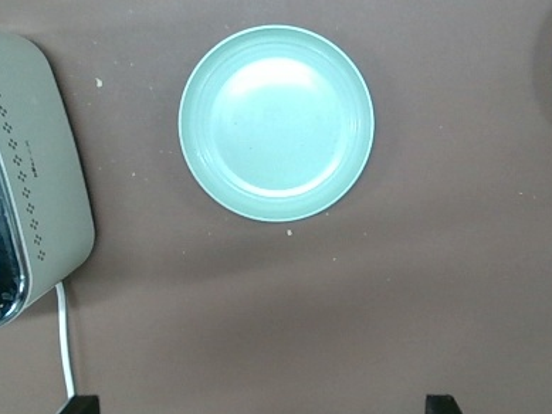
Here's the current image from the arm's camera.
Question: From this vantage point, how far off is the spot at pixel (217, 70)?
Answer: 55.8 cm or so.

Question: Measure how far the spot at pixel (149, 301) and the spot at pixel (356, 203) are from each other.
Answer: Approximately 25.4 cm.

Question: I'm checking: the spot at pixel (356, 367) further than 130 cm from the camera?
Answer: no

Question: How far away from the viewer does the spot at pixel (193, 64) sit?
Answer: That's 57.2 cm.

